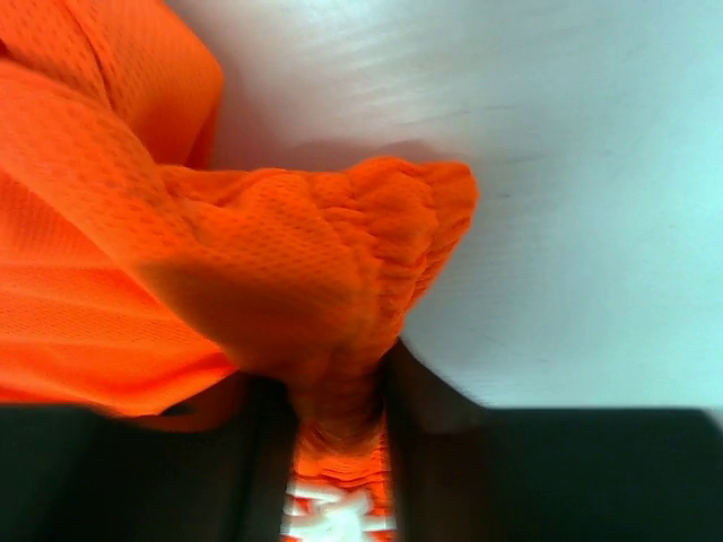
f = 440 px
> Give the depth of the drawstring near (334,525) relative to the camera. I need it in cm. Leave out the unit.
17.9
